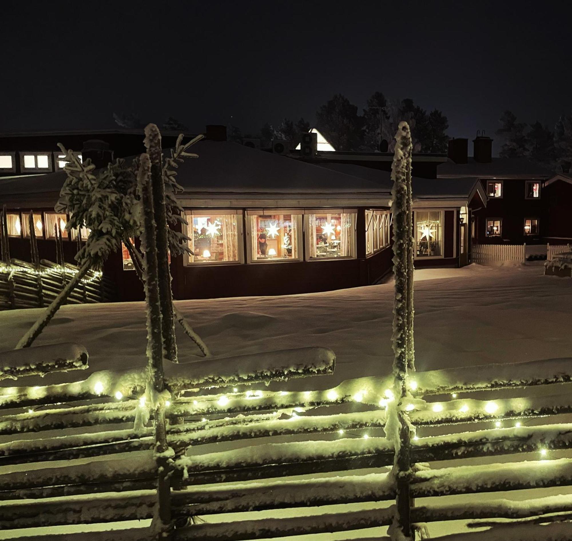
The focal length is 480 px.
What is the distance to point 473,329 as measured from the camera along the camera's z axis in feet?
27.0

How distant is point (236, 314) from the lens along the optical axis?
9.66 meters

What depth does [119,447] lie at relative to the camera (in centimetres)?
321

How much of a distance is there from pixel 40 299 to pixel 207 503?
1036 cm

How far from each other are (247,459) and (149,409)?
0.71m

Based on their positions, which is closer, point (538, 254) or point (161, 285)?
point (161, 285)

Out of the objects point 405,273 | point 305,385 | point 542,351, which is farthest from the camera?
point 542,351

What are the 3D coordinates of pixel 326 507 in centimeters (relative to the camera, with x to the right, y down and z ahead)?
(33, 195, 392)

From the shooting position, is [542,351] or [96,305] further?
[96,305]

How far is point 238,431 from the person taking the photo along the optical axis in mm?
3189

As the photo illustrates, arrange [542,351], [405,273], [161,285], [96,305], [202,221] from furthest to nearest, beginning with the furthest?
1. [202,221]
2. [96,305]
3. [542,351]
4. [161,285]
5. [405,273]

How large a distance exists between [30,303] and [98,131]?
16233mm

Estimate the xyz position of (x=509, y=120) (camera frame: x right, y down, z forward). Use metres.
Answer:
(37.02, -24.90, 79.19)

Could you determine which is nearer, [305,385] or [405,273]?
[405,273]

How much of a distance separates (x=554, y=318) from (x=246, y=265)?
921cm

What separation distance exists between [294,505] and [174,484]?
798 millimetres

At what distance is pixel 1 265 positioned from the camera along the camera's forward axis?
41.6 feet

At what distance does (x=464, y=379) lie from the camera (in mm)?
3021

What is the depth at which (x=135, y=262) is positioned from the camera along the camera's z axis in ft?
24.1

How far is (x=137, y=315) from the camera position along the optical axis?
33.1 feet

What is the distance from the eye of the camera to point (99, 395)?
3.02 metres

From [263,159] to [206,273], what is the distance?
585 centimetres

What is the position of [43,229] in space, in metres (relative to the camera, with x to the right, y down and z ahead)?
(-9.48, -1.59, 18.69)
